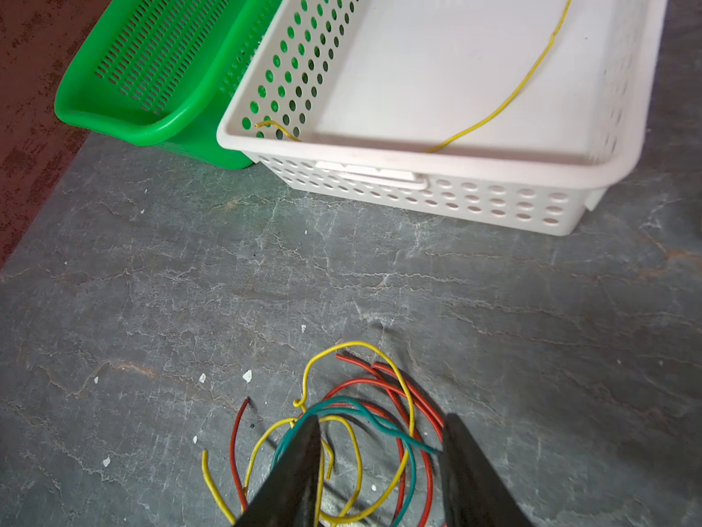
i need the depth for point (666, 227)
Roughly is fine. About 6 in.
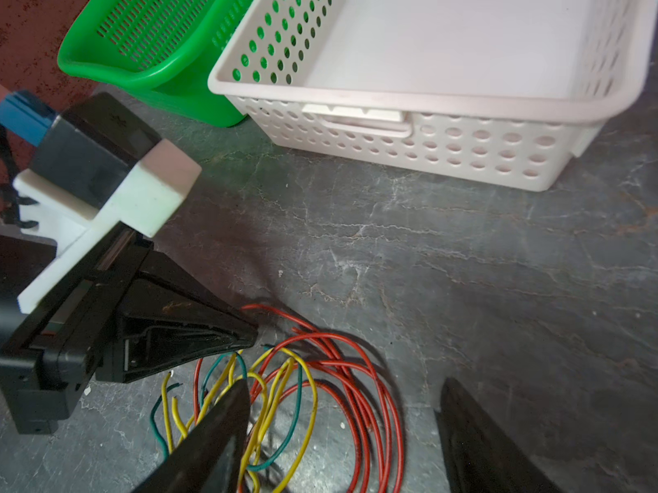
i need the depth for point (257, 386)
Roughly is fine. About 8 in.
